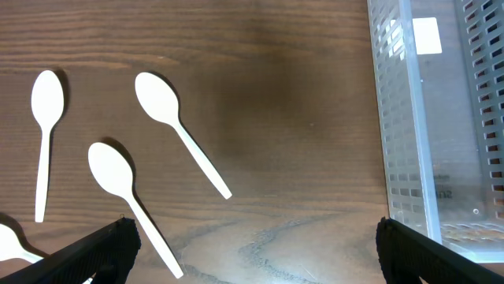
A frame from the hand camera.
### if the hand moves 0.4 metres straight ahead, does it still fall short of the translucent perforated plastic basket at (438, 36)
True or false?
False.

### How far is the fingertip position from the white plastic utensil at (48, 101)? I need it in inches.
Approximately 12.7 inches.

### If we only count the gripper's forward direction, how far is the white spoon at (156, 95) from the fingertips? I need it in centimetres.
Approximately 21.6 centimetres.

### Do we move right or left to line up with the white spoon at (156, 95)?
Left.

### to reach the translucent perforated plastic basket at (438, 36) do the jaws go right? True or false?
True.

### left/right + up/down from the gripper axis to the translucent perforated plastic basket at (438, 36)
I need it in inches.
8.5 inches to the right; 2.1 inches up.

